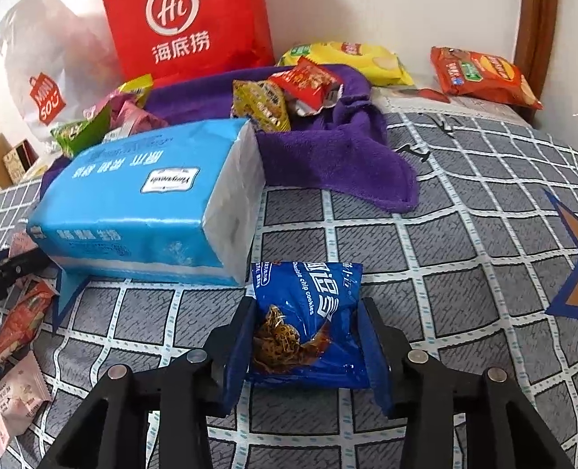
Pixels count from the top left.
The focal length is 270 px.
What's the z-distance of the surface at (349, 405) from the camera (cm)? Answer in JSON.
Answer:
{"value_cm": 9.4}
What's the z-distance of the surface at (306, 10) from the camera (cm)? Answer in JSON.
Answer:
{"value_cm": 32.6}
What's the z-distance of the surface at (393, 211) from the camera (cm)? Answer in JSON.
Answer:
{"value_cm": 16.0}
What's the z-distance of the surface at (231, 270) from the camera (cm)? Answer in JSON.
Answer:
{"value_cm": 12.6}
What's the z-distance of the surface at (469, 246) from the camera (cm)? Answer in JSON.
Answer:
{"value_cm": 13.2}
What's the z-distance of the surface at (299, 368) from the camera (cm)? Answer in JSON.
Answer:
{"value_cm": 10.0}
